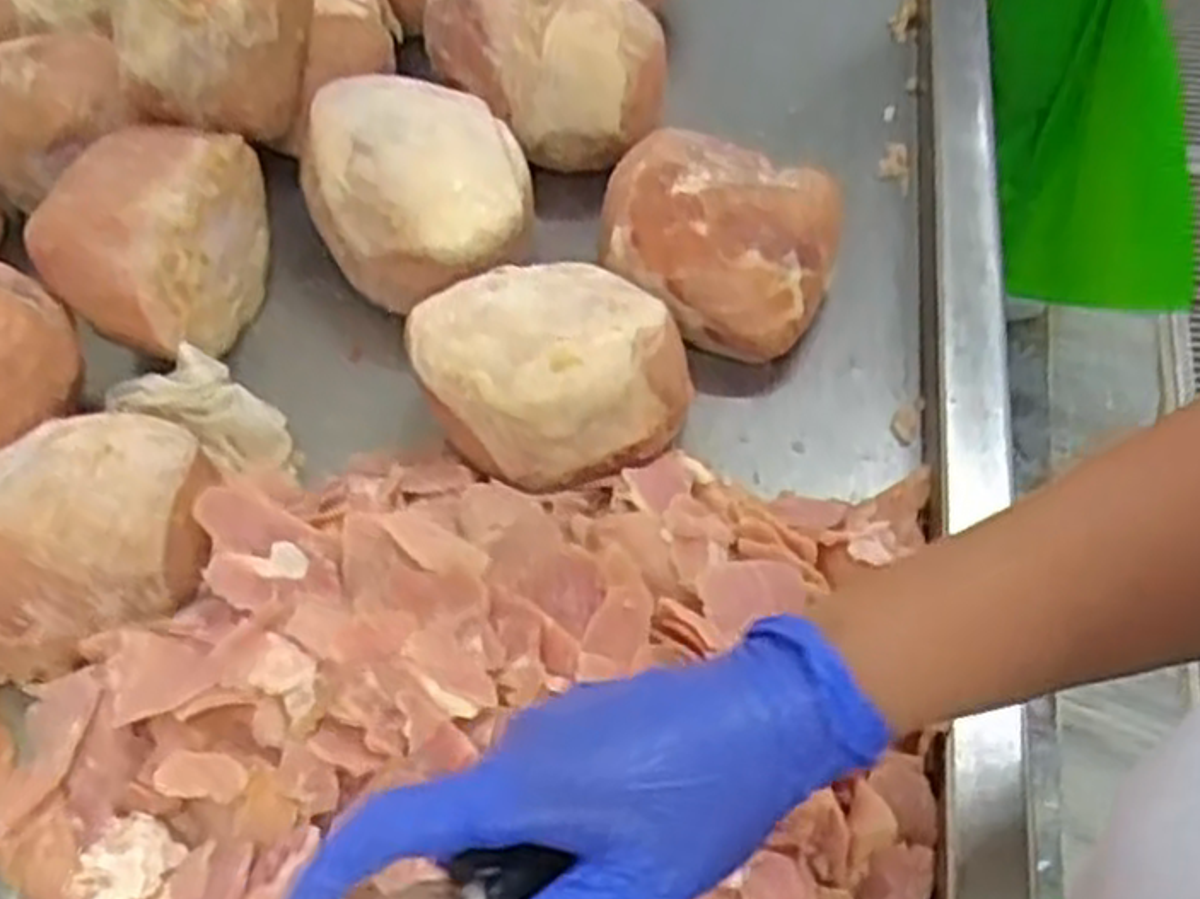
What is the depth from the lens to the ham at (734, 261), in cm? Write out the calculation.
Edges: (602, 208), (832, 280)
Physical size across the line of sight ≈ 13.9 cm
Size in the image = √((832 − 602)² + (280 − 208)²) = 241 px
Focal length ≈ 1230 px
Depth = focal length × physical size ÷ size in the image = 1230 × 13.9 ÷ 241 = 70.9 cm
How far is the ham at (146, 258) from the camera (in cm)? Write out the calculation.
Edges: (24, 243), (270, 243)
Physical size across the line of sight ≈ 14.2 cm
Size in the image = 270 − 24 = 246 px
Depth = focal length × physical size ÷ size in the image = 1230 × 14.2 ÷ 246 = 71.0 cm
